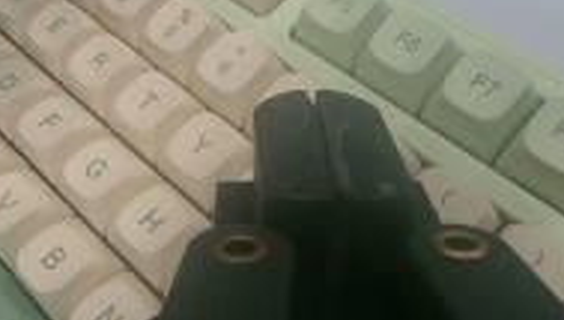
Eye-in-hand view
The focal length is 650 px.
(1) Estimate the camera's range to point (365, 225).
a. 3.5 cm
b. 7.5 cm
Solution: b. 7.5 cm
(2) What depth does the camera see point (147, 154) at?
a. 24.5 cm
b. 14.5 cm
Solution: b. 14.5 cm
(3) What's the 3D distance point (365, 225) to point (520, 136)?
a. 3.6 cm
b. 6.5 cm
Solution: b. 6.5 cm
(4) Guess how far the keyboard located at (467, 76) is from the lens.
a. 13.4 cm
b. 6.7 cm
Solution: a. 13.4 cm
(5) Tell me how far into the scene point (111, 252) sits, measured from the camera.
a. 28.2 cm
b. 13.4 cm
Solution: b. 13.4 cm
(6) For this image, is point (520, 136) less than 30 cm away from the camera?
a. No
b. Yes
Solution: b. Yes
